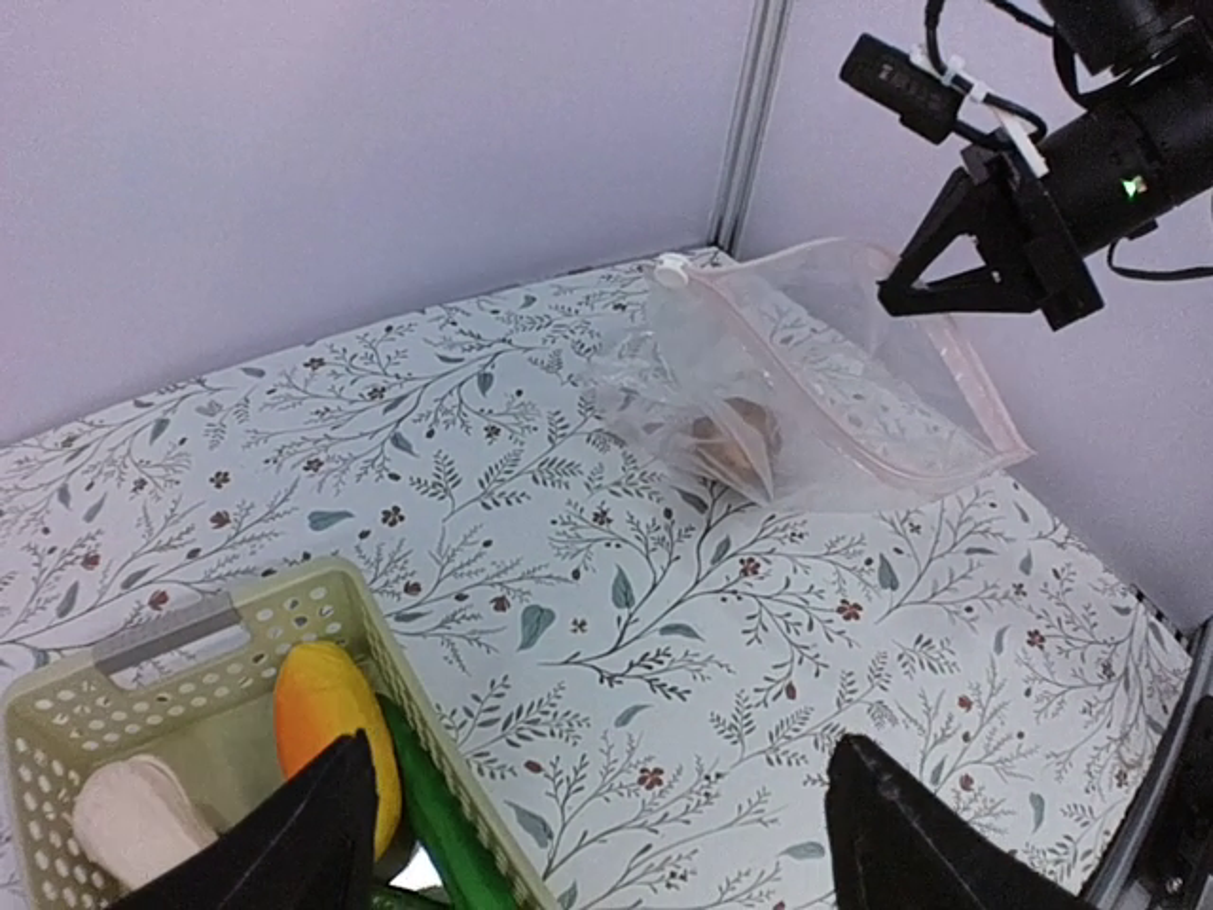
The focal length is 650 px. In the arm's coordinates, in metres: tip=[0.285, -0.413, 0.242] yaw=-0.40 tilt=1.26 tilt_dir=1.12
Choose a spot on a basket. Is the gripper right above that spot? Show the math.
Basket: at (78, 715)
Where the gripper would land: (546, 891)
Offset right in the picture ≈ -0.242 m
Offset up in the picture ≈ 0.044 m
Picture right, in the arm's axes = (cos(yaw), sin(yaw)) = (cos(-0.40), sin(-0.40)) = (0.921, -0.389)
Picture up, in the arm's axes = (-sin(yaw), cos(yaw)) = (0.389, 0.921)
Move = offset right · picture right + offset up · picture up = -0.242 · (0.921, -0.389) + 0.044 · (0.389, 0.921) = (-0.206, 0.135) m
Target = tip + move = (0.285, -0.413) + (-0.206, 0.135) = (0.079, -0.278) m
Distance to move = √((-0.206)² + 0.135²) = 0.246 m
Lined up (within 0.02 m)? 0.246 ≥ 0.02, so no
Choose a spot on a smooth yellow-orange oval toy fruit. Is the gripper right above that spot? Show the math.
Smooth yellow-orange oval toy fruit: at (326, 702)
Where the gripper would land: (546, 891)
Offset right in the picture ≈ -0.103 m
Offset up in the picture ≈ 0.078 m
Picture right, in the arm's axes = (cos(yaw), sin(yaw)) = (cos(-0.40), sin(-0.40)) = (0.921, -0.389)
Picture up, in the arm's axes = (-sin(yaw), cos(yaw)) = (0.389, 0.921)
Move = offset right · picture right + offset up · picture up = -0.103 · (0.921, -0.389) + 0.078 · (0.389, 0.921) = (-0.065, 0.112) m
Target = tip + move = (0.285, -0.413) + (-0.065, 0.112) = (0.220, -0.301) m
Distance to move = √((-0.065)² + 0.112²) = 0.129 m
Lined up (within 0.02 m)? 0.129 ≥ 0.02, so no
